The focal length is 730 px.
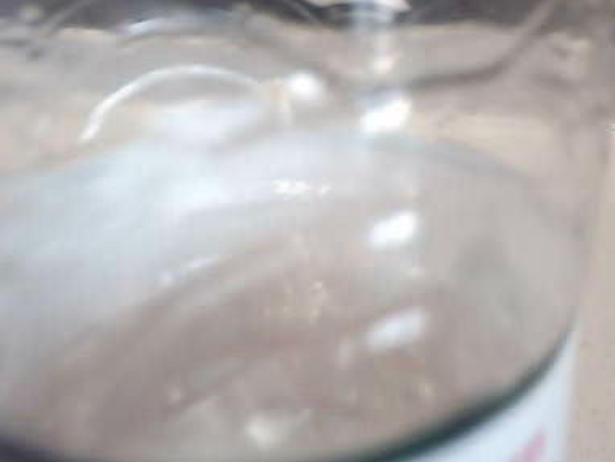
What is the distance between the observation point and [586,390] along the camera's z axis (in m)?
0.25

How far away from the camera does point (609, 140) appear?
457 millimetres

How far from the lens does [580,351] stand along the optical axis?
0.880 feet

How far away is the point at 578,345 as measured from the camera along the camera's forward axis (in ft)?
0.89

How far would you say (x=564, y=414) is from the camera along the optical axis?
23.9 cm
